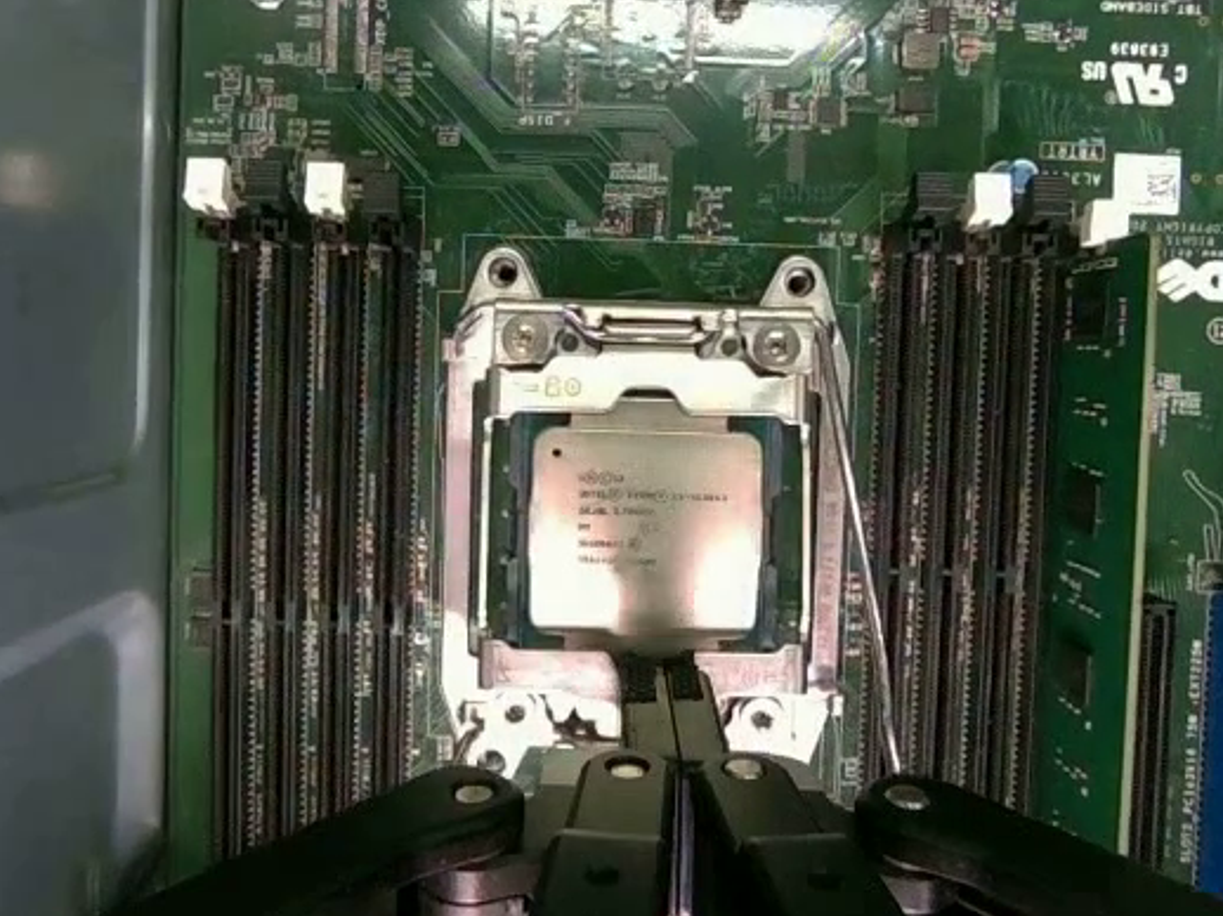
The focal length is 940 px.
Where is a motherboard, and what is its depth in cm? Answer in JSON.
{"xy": [730, 204], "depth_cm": 18.1}
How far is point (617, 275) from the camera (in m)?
0.181
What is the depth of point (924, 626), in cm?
18.1
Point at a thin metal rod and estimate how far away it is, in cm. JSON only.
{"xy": [825, 341], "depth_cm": 17.7}
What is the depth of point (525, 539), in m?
0.174
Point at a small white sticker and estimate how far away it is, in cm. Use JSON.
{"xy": [1146, 180], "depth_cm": 18.1}
